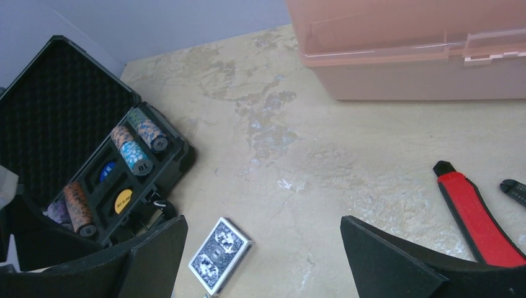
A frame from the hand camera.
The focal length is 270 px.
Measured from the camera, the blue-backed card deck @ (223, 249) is 39 cm away.
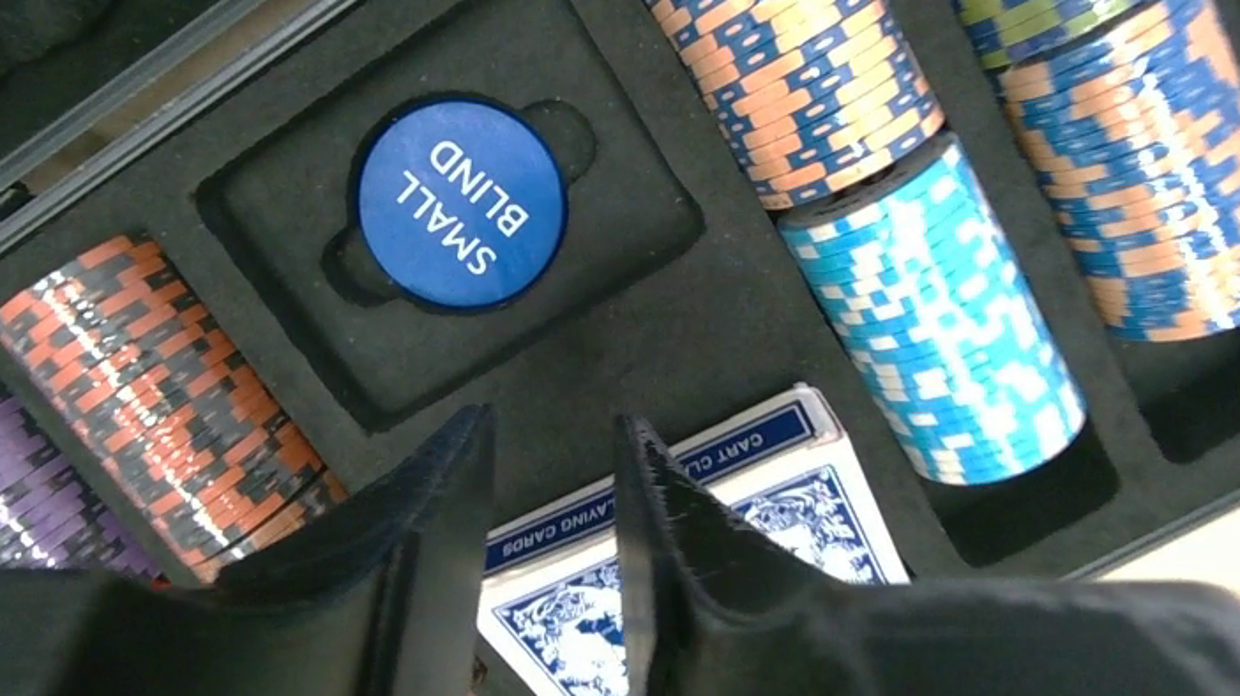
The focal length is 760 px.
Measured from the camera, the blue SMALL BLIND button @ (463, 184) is 18 cm away.
